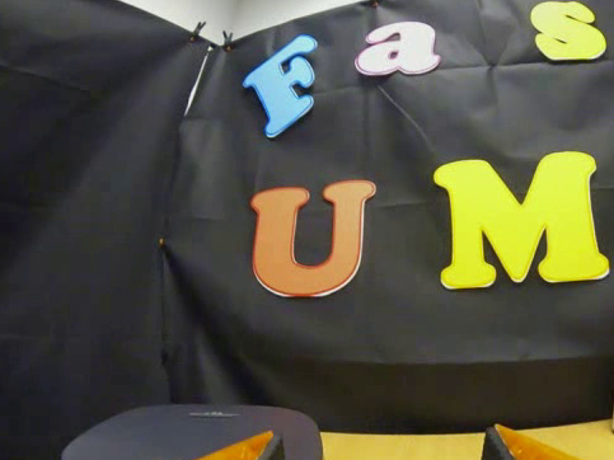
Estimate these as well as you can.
<question>how far between the spot at 294,407 and the spot at 315,221
Measure in cm. Answer in a sentence.</question>
<answer>The distance is about 47.2 centimeters.</answer>
<question>Is it more than 60 centimeters from the camera to the spot at 315,221? Yes or no?</question>
<answer>Yes</answer>
<question>Tell me how far into the scene the spot at 69,350 sits, measured from the camera. Measure in cm. Answer in a sentence.</question>
<answer>It's roughly 81.8 centimeters from the lens.</answer>
<question>Camera distance of the spot at 294,407, in cm? Tell me briefly.</question>
<answer>Looks like 80.9 centimeters.</answer>
<question>The spot at 453,390 — depth, in cm? Answer in a sentence.</question>
<answer>The camera is 67.6 centimeters from the spot at 453,390.</answer>
<question>Tell me how far into the scene the spot at 427,309 sits, measured from the camera. Measure in cm. Answer in a sentence.</question>
<answer>The spot at 427,309 sits about 73.5 centimeters away.</answer>
